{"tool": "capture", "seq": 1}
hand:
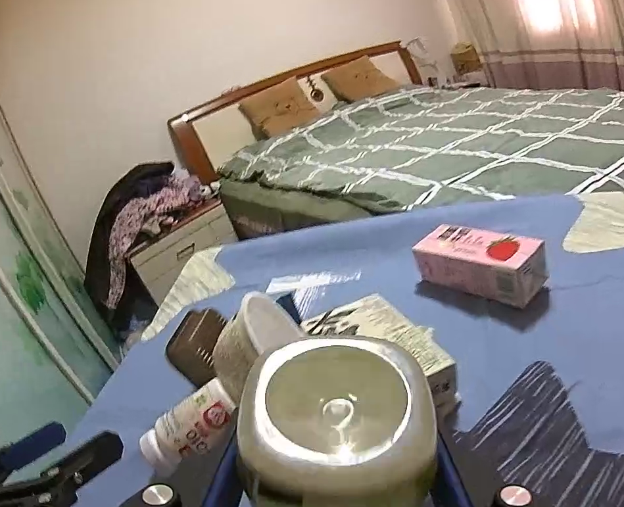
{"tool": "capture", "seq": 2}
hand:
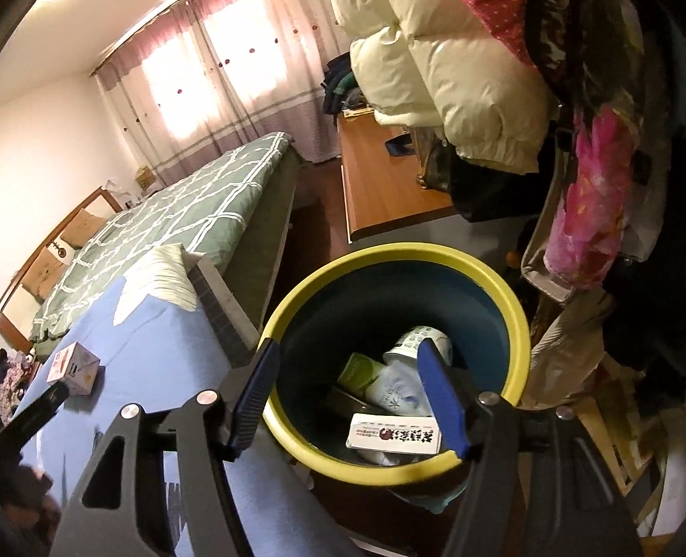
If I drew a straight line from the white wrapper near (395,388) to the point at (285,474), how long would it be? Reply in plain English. In the real scene, the white wrapper near (395,388) and the point at (285,474) are separated by 7.5 inches, point to point.
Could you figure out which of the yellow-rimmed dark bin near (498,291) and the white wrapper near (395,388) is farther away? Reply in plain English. Of the yellow-rimmed dark bin near (498,291) and the white wrapper near (395,388), the camera is farther from the white wrapper.
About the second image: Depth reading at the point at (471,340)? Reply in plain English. The distance from the camera to the point at (471,340) comes out to 11.0 inches.
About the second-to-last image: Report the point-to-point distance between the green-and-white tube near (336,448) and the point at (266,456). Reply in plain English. The green-and-white tube near (336,448) and the point at (266,456) sit about 0.6 inches from each other.
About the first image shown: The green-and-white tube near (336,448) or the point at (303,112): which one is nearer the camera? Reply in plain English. Comparing the green-and-white tube near (336,448) with the point at (303,112), the nearer to the camera is the green-and-white tube near (336,448).
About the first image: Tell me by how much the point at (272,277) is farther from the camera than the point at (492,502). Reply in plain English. The point at (272,277) is more remote from the camera than the point at (492,502) by 17.9 inches.
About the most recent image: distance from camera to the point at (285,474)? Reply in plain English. The camera depth at the point at (285,474) is 5.6 inches.
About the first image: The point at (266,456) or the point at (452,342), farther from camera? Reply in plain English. From the camera's viewpoint, the farther of the point at (266,456) and the point at (452,342) is the point at (452,342).
